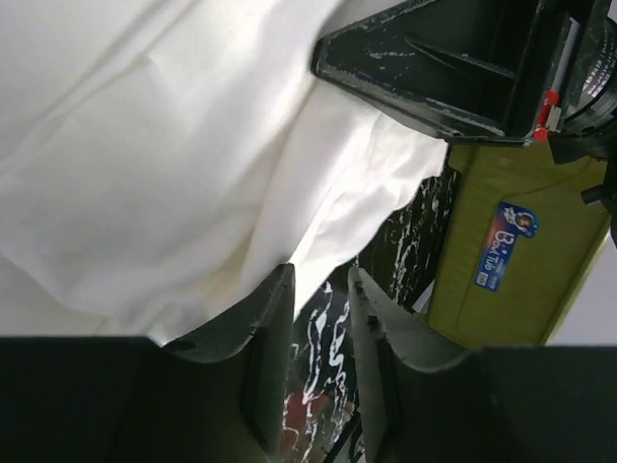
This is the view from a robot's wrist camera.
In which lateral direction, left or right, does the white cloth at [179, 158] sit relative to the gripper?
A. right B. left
B.

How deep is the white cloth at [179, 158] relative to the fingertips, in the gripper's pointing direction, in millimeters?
12 millimeters

